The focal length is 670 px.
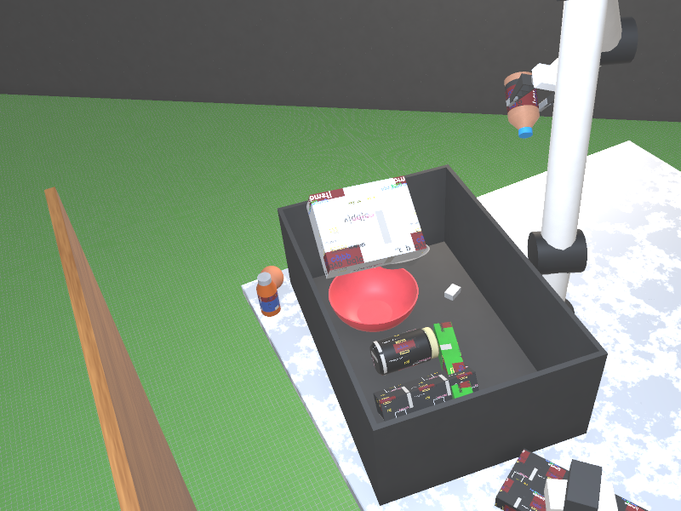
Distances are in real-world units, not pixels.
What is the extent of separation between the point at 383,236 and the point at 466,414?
433 millimetres

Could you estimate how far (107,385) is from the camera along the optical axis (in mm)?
890

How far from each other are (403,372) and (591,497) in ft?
1.460

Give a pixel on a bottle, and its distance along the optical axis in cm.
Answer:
(267, 295), 146.3 cm

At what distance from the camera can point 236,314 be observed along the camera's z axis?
271.1cm

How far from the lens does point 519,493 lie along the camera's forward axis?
1109 millimetres

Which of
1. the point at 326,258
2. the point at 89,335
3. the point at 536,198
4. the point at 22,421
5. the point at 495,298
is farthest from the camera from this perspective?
the point at 22,421

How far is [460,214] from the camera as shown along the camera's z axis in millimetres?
1495

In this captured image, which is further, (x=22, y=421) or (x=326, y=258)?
(x=22, y=421)

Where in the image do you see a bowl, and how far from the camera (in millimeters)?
(374, 298), 1511 millimeters

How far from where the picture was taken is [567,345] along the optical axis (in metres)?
1.178

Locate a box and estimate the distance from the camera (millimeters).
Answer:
(365, 226), 1357 millimeters

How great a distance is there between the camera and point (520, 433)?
1.144 m

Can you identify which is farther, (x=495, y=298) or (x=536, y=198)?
(x=536, y=198)

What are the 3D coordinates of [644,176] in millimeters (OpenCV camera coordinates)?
(809, -209, 1784)

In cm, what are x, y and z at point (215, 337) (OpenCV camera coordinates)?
(-48.8, 32.1, 262.5)

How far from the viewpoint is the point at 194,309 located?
275.4 centimetres

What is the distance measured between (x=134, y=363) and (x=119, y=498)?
188.2cm

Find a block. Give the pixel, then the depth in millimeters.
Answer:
[452, 292], 1491 millimeters

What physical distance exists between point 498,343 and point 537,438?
0.257 meters

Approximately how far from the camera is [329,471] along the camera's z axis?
84.42 inches
